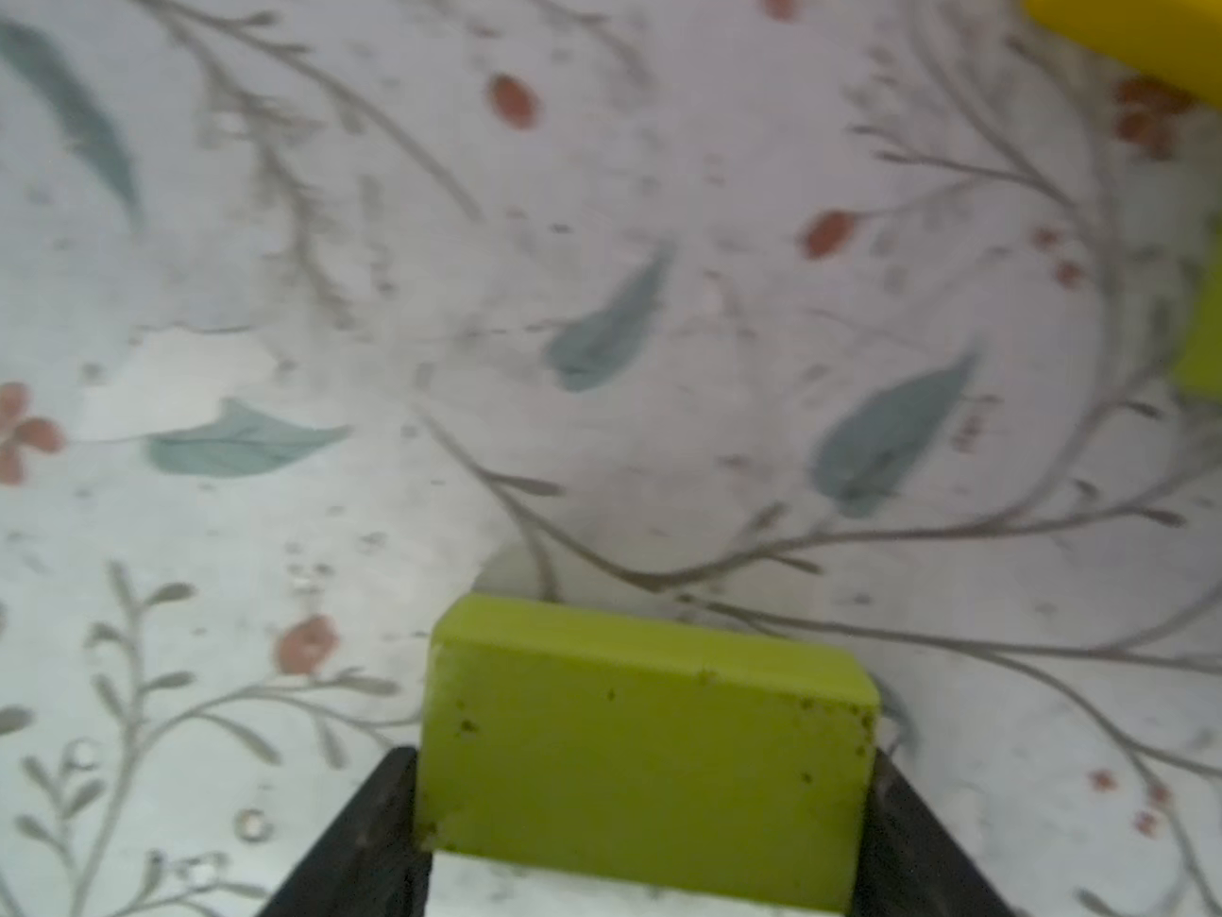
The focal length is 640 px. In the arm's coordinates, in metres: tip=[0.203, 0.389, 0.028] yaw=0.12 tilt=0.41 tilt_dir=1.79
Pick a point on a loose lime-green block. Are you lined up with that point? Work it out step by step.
Loose lime-green block: at (649, 754)
Spot straight below the gripper: (638, 790)
Gap right in the image: about 0.002 m
Gap up in the image: about 0.011 m
Image right, in the arm's axes = (cos(yaw), sin(yaw)) = (cos(0.12), sin(0.12)) = (0.993, 0.120)
Image up, in the arm's axes = (-sin(yaw), cos(yaw)) = (-0.120, 0.993)
Move = gap right * image right + gap up * image up = 0.002 * (0.993, 0.120) + 0.011 * (-0.120, 0.993) = (0.001, 0.011) m
Target = tip + move = (0.203, 0.389) + (0.001, 0.011) = (0.204, 0.400) m
Length of the move = sqrt(0.001^2 + 0.011^2) = 0.011 m
Lined up (within 0.02 m)? 0.011 < 0.02, so yes
